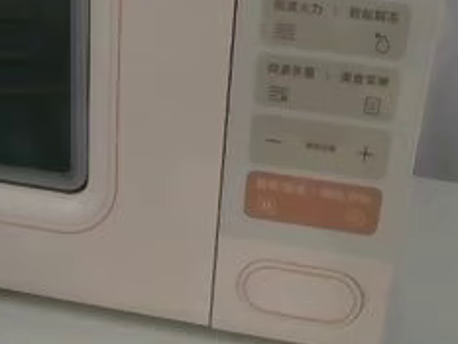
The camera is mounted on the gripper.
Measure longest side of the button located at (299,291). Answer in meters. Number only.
0.057

